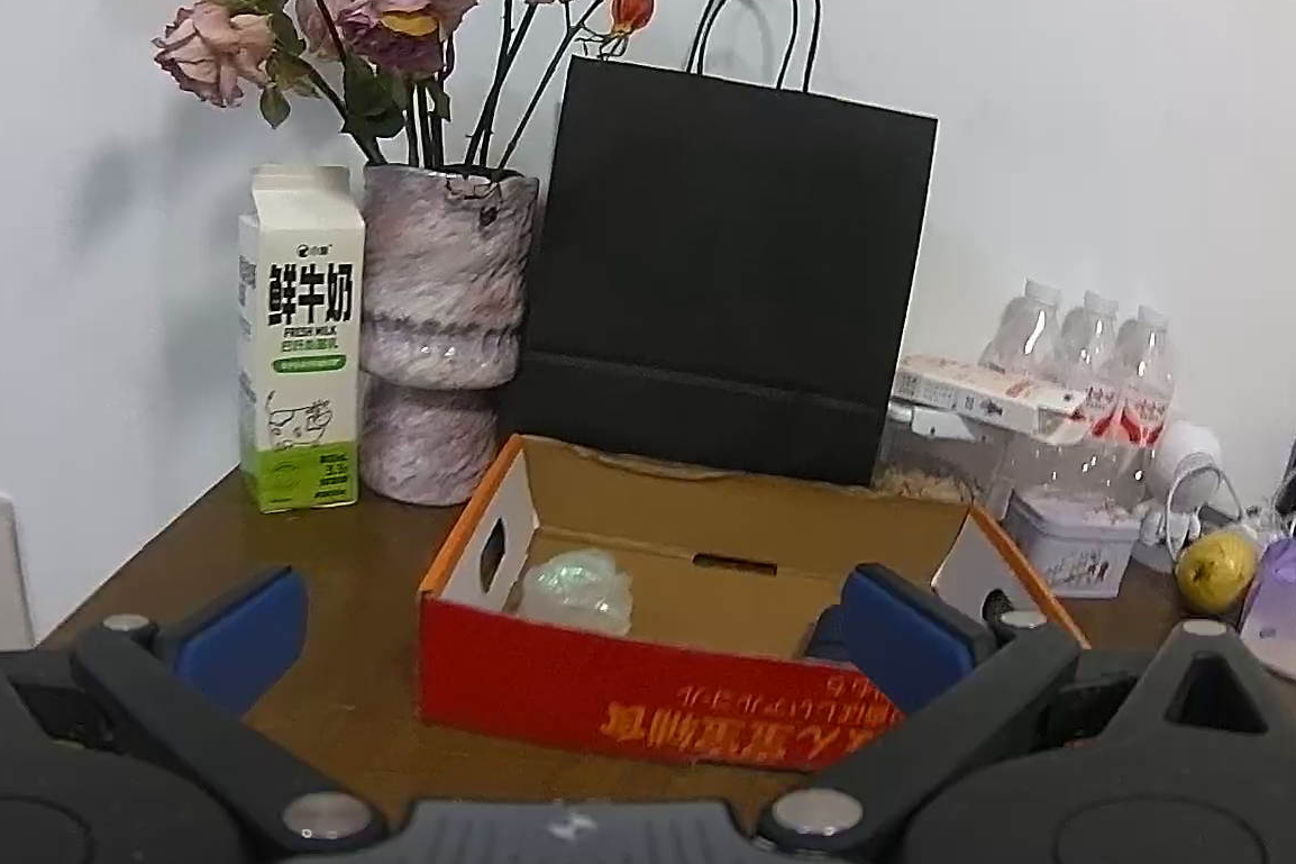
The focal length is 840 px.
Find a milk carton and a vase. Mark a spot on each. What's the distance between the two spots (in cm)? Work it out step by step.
Milk carton: pixel (301, 236), depth ≈ 52.0 cm
Vase: pixel (445, 236), depth ≈ 54.8 cm
Gap across the image ≈ 9.1 cm
Depth gap = 54.8 - 52.0 = 2.8 cm
Distance = sqrt(gap across the image^2 + depth gap^2) = sqrt(9.1^2 + 2.8^2) = 9.5 cm
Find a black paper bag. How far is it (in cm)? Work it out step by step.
Pixel: (726, 252)
Opposite edges: (685, 460), (757, 85)
Apparent size = sqrt((757 - 685)^2 + (460 - 85)^2) = 382 px
True size ≈ 26.2 cm
Depth = focal length * true size / apparent size = 840 * 26.2 / 382 = 57.6 cm
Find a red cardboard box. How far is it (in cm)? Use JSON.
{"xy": [732, 561], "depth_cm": 57.6}
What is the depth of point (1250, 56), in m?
0.57
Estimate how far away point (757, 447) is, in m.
0.57
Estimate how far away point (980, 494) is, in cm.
58.9
